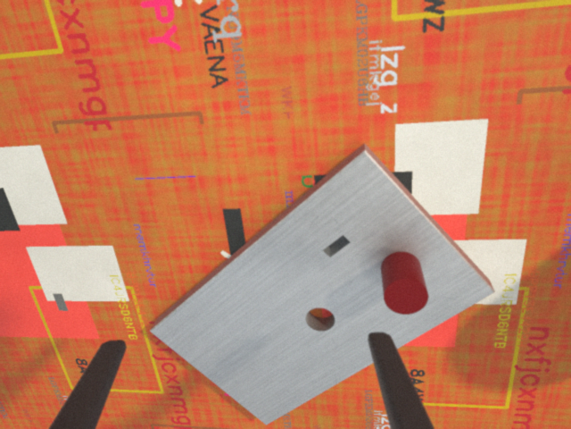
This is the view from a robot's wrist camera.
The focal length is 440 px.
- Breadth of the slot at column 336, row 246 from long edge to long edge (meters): 0.004 m
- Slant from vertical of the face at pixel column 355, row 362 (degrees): 90°
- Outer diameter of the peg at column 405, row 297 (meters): 0.014 m
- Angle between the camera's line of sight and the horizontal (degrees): 63°
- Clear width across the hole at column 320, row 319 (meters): 0.012 m
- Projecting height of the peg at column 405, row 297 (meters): 0.017 m
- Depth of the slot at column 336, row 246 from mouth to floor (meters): 0.007 m
